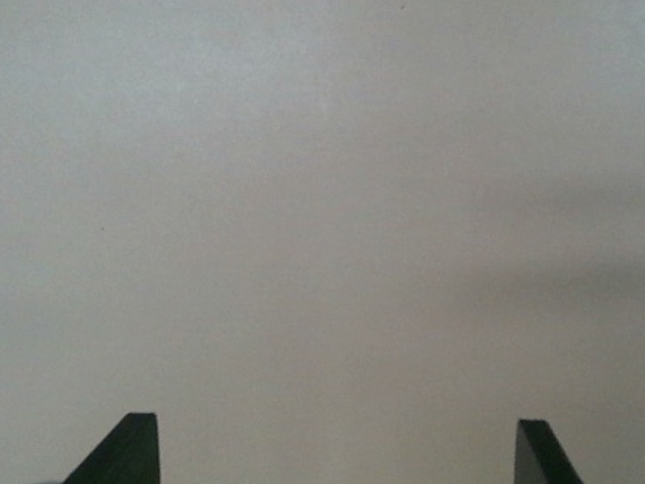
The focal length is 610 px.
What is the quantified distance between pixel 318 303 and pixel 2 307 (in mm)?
343

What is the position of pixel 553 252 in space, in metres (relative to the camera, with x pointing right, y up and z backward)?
(0.235, -0.011, -0.600)

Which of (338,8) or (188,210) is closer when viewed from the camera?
(338,8)

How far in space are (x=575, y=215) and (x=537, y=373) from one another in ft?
0.56

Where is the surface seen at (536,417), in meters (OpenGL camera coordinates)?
(0.229, -0.188, -0.636)

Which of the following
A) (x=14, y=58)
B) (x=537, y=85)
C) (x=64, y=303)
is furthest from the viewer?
(x=64, y=303)

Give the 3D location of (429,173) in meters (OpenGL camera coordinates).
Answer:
(0.108, 0.069, -0.601)

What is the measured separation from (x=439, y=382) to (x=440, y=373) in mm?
11

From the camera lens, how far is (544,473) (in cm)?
12.2

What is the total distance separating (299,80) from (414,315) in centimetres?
26.6

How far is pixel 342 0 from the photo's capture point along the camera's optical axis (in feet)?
1.90

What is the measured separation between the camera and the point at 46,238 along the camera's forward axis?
664mm

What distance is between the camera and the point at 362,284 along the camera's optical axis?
2.071 ft

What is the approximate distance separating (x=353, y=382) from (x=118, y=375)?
0.26 m

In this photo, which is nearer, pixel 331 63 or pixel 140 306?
pixel 331 63

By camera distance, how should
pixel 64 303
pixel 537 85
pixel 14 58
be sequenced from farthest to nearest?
pixel 64 303
pixel 14 58
pixel 537 85

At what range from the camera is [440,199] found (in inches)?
23.81

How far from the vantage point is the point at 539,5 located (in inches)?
21.95

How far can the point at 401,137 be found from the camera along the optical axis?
1.962 ft

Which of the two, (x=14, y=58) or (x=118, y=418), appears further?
(x=118, y=418)

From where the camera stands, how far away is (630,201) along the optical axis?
581 millimetres

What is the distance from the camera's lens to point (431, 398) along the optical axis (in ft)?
2.12

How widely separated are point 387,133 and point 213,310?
0.854 feet
